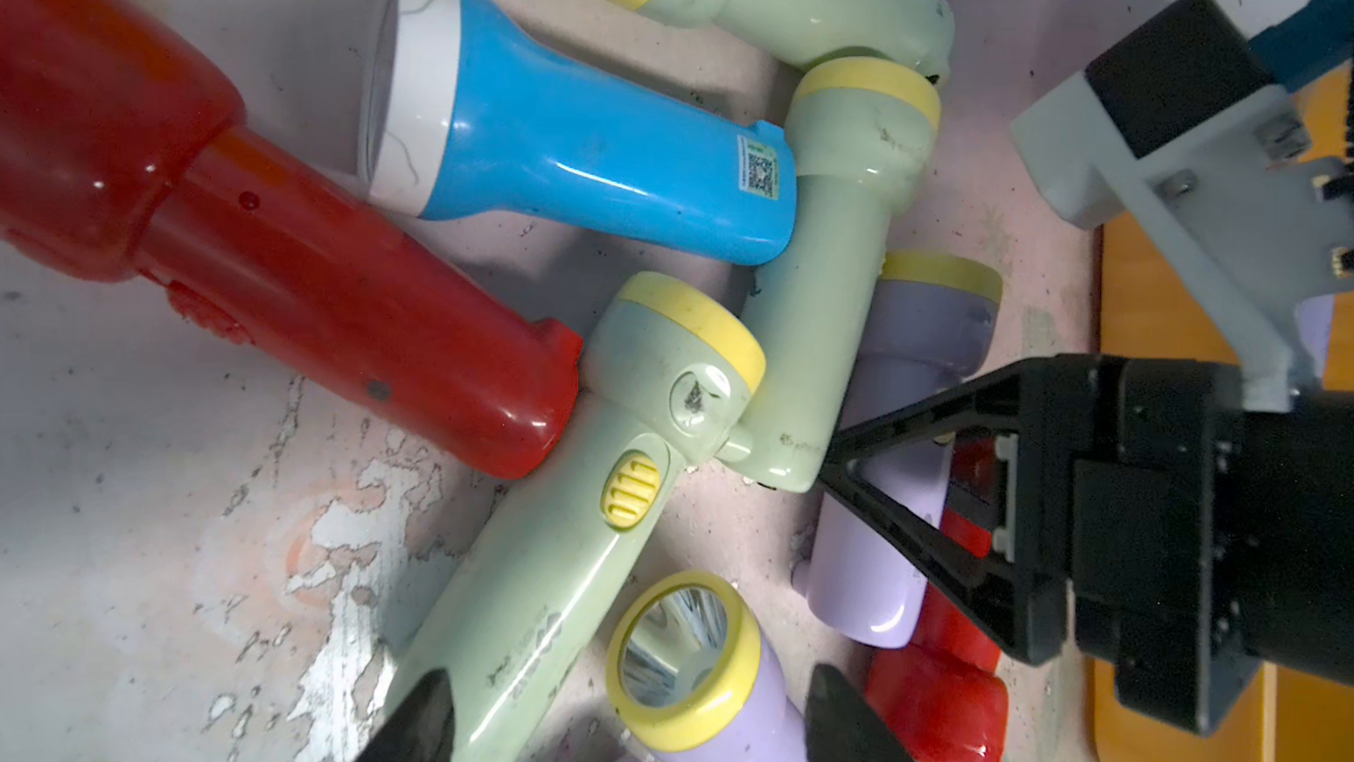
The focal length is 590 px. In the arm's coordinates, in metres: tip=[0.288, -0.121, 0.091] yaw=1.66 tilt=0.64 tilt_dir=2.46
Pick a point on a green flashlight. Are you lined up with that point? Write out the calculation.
Green flashlight: pixel (572, 569)
Where the gripper would land if lowered vertically: (538, 571)
Gap right in the image: about 0.008 m
Gap up in the image: about 0.000 m
Image right, in the arm's axes = (cos(yaw), sin(yaw)) = (cos(1.66), sin(1.66)) = (-0.089, 0.996)
Image up, in the arm's axes = (-sin(yaw), cos(yaw)) = (-0.996, -0.089)
Move = gap right * image right + gap up * image up = 0.008 * (-0.089, 0.996) + 0.000 * (-0.996, -0.089) = (-0.001, 0.008) m
Target = tip + move = (0.288, -0.121) + (-0.001, 0.008) = (0.287, -0.113) m
Length of the move = sqrt((-0.001)^2 + 0.008^2) = 0.008 m
Lined up (within 0.02 m)? 0.008 < 0.02, so yes
